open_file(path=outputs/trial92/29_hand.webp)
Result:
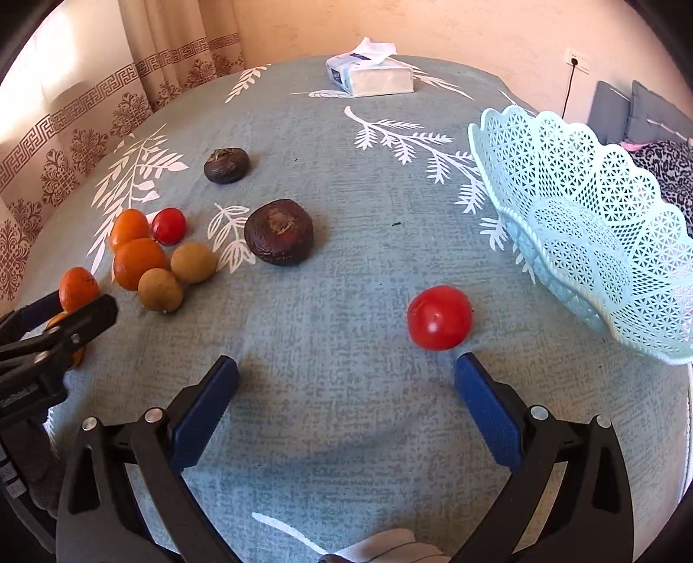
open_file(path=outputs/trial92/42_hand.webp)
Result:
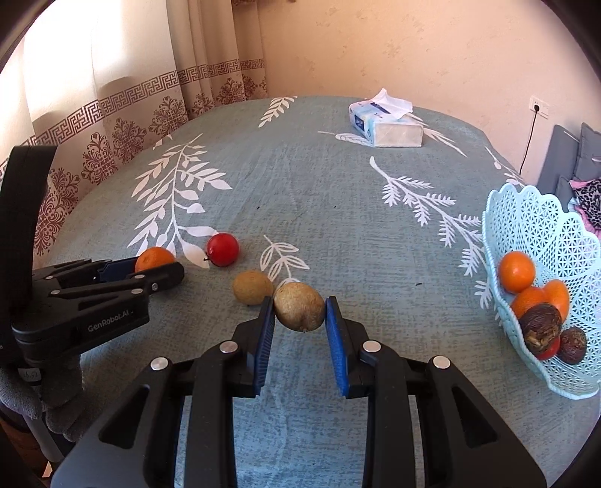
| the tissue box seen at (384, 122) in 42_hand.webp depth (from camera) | 29.3 cm |
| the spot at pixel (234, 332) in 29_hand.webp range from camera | 12.4 cm |
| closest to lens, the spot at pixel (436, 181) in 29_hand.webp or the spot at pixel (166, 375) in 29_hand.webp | the spot at pixel (166, 375) in 29_hand.webp |
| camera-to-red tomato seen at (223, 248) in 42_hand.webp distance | 18.1 cm |
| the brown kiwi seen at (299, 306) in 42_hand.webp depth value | 10.8 cm |
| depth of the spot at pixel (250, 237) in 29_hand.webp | 13.6 cm |
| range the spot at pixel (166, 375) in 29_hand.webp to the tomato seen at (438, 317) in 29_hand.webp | 13.4 cm |
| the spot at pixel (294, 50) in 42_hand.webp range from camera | 81.1 cm |
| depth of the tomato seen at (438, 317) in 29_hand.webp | 9.9 cm |
